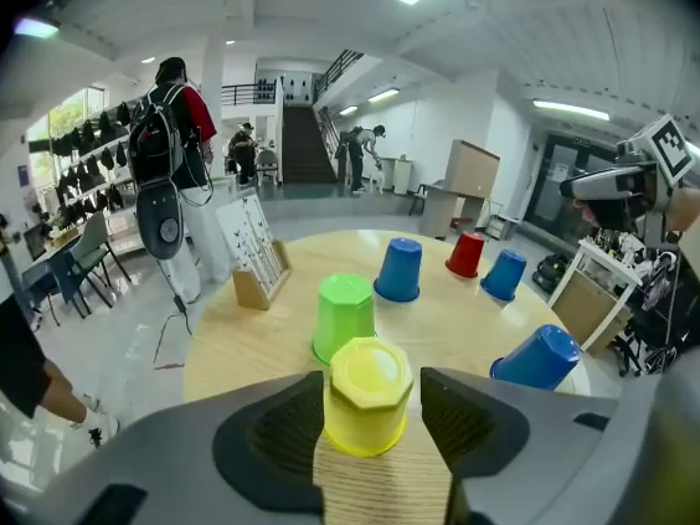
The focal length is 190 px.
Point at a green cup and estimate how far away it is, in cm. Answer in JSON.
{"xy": [343, 317], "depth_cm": 14.7}
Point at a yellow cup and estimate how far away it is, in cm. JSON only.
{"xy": [369, 395], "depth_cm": 8.2}
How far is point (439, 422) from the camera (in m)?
0.07
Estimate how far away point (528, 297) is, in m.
0.31
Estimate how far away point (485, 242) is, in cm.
279.6
